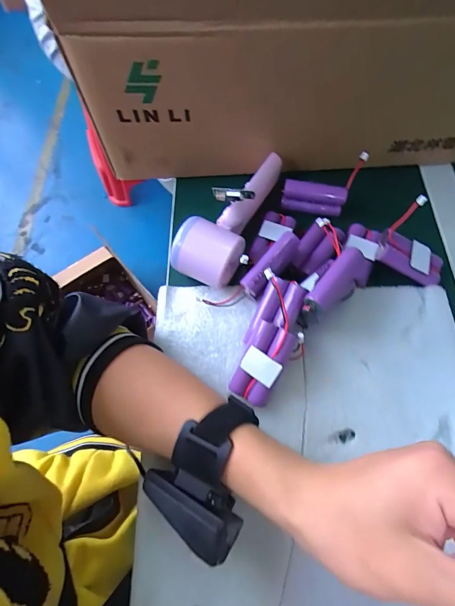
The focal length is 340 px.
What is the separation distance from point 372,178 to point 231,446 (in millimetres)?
349

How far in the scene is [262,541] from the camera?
248mm

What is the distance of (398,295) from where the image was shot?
331mm

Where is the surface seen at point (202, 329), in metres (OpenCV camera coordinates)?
(-0.023, 0.024, 0.323)

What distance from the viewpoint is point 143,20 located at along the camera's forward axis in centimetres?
25.4

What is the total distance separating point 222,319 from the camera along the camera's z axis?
0.33 meters

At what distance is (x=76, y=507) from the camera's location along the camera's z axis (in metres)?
0.38

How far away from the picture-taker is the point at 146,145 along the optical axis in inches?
14.12

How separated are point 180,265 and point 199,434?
0.17 metres

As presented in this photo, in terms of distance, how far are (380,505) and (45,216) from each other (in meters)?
1.35

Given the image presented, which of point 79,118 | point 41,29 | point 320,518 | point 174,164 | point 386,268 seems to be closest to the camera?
point 320,518

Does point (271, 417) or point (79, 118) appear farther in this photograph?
point (79, 118)

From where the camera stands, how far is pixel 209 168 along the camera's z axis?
1.298 ft

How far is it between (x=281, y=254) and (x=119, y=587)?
364 millimetres

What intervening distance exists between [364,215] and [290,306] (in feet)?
0.61

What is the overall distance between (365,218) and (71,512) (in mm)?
467

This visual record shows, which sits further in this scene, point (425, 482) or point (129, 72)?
point (129, 72)

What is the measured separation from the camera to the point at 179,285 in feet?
1.13

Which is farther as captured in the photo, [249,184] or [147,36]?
[249,184]

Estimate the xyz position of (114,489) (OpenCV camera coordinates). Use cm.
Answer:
(-12.9, 21.4, 40.1)

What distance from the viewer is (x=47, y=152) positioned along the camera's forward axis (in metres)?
1.58

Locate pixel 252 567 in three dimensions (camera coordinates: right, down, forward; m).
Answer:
(0.019, 0.187, 0.245)

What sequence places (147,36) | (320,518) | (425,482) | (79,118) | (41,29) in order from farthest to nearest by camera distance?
(79,118) > (41,29) > (147,36) > (320,518) > (425,482)
